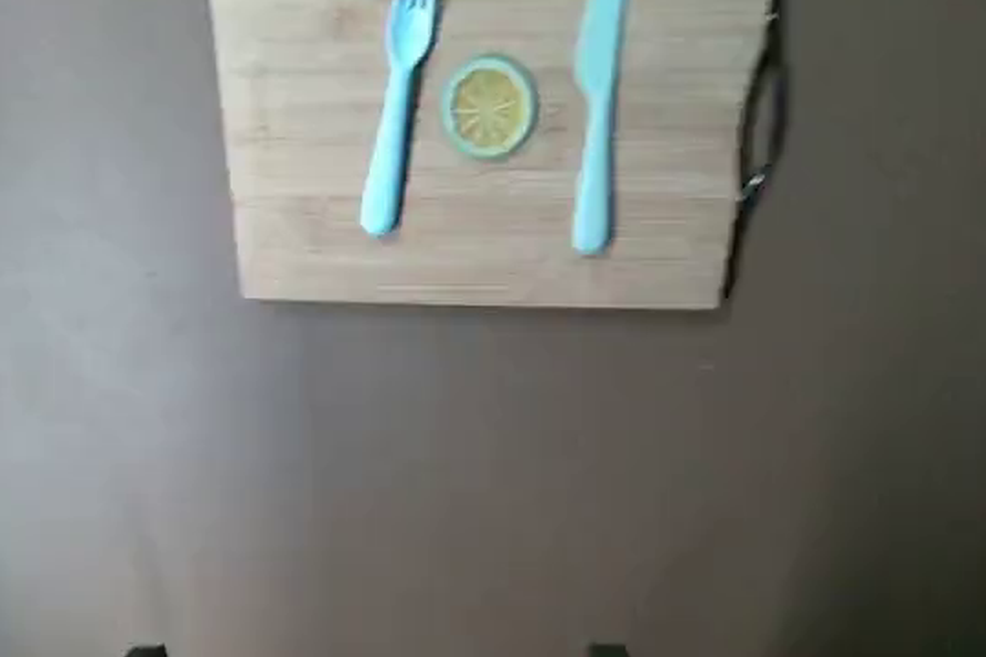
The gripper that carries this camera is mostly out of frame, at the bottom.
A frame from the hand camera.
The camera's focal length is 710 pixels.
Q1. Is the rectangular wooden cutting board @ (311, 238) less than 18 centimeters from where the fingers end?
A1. No.

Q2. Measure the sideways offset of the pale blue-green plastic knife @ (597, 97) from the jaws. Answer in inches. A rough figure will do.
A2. Close to 5 inches right.

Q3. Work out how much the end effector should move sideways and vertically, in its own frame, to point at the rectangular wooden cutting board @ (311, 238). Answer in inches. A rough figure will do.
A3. You'd move 3 inches left and 5 inches up.

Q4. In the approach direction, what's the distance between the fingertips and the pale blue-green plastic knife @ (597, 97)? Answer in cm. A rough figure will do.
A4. 31 centimeters.

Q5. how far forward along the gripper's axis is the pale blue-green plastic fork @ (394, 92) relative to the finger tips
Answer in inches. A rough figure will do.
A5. About 12 inches.

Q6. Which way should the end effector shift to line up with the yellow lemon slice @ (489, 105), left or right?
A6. Looks like right.

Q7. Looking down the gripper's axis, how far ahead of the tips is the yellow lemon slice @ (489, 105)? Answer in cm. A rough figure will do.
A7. The yellow lemon slice @ (489, 105): 32 centimeters.

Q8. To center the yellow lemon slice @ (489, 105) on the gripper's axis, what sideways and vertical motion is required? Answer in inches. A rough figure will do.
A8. It's 2 inches right and 8 inches up in the gripper's frame.

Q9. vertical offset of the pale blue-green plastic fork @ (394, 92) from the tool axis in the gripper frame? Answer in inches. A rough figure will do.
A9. It's 8 inches up.

